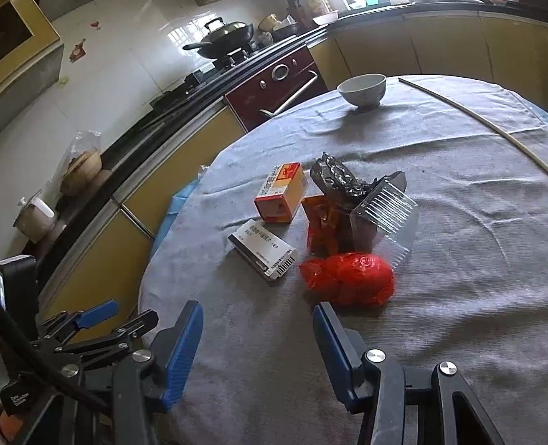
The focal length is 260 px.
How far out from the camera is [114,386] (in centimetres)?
5.5

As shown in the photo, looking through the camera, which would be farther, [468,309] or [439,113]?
[439,113]

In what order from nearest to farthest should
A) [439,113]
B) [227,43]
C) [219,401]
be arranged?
[219,401] < [439,113] < [227,43]

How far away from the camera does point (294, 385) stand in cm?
20.1

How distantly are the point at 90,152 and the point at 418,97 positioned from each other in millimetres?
989

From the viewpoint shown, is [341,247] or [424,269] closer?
[424,269]

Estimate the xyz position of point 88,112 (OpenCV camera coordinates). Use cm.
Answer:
(-77.4, -48.8, 81.3)

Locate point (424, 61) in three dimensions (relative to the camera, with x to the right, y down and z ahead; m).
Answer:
(0.800, -0.853, 0.980)

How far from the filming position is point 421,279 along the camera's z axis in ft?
0.709

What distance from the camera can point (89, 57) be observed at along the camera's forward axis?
74.6cm

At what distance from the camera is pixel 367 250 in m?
0.240

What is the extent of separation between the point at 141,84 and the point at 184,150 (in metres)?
0.716

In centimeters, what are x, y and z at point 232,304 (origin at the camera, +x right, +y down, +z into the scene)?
(-5.1, 10.2, 30.5)

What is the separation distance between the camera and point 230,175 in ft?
1.843

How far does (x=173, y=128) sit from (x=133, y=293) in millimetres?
422

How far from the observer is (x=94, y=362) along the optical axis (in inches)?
5.21

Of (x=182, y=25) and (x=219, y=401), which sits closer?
(x=219, y=401)

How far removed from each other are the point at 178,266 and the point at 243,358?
22.7 cm

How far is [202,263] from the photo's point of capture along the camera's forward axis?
39.0cm

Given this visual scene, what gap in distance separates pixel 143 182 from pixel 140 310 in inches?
12.07

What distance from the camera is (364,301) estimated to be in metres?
0.213

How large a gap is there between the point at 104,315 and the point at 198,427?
0.535 feet

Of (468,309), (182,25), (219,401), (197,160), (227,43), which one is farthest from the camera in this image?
(182,25)
